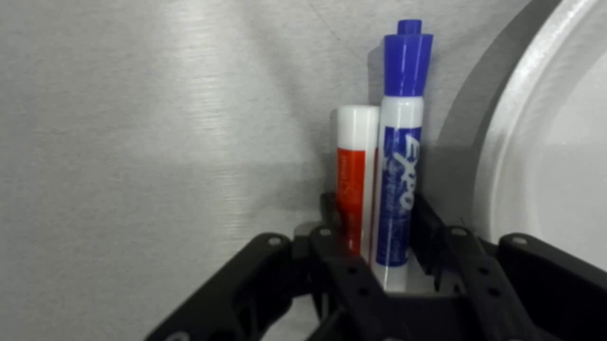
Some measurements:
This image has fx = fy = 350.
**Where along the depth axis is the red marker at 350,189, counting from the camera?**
0.150 metres

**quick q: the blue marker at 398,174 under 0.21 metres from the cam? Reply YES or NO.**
YES

